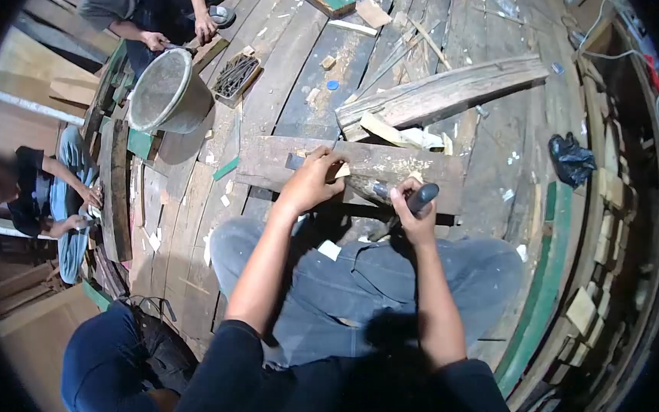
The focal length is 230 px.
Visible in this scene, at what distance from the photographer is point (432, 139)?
590 millimetres

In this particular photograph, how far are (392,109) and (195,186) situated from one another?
0.659 meters

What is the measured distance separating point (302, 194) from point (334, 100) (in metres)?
0.397

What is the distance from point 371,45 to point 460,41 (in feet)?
1.158

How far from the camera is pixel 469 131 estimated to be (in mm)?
588

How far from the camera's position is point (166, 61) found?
0.540 meters

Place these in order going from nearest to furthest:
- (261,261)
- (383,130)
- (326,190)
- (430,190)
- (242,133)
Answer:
(430,190), (261,261), (326,190), (383,130), (242,133)

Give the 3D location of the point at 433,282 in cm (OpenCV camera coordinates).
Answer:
(17.4, 12.9, 35.0)

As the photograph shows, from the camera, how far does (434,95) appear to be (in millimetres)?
547

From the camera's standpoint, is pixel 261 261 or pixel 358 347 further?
pixel 358 347

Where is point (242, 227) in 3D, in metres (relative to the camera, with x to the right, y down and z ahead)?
(-0.160, 0.041, 0.410)

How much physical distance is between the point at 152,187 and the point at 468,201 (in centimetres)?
111.5

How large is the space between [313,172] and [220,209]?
44.2cm

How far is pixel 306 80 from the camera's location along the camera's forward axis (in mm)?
651

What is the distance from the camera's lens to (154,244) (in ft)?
2.374

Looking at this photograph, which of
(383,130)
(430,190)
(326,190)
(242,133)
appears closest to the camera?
(430,190)

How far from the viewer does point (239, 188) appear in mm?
665

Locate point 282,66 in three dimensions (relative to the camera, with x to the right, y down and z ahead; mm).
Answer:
(-157, -464, 667)

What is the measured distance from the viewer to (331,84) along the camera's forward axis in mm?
640

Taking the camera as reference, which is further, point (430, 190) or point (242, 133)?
point (242, 133)

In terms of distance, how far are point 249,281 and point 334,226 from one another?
12.78 inches

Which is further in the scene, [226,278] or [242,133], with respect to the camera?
[242,133]

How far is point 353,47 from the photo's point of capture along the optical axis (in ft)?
2.082
